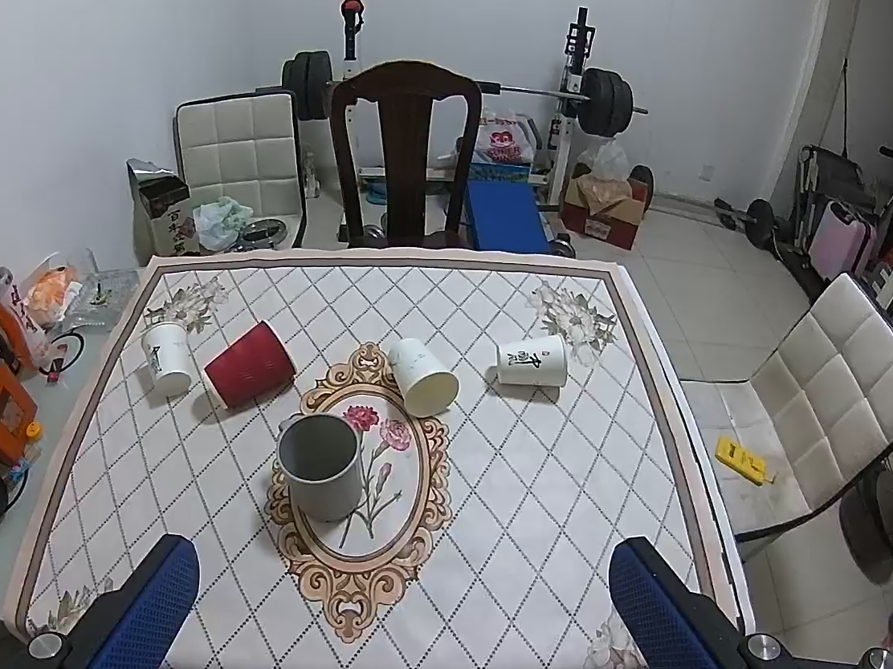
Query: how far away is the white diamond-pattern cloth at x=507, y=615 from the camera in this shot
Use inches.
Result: 18.7 in
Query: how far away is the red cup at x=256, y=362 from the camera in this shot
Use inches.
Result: 24.0 in
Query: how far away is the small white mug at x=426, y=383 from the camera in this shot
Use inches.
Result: 23.5 in
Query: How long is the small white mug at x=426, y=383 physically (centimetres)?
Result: 10.3 cm
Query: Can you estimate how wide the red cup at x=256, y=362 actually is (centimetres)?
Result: 10.4 cm
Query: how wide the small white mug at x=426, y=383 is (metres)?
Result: 0.062 m
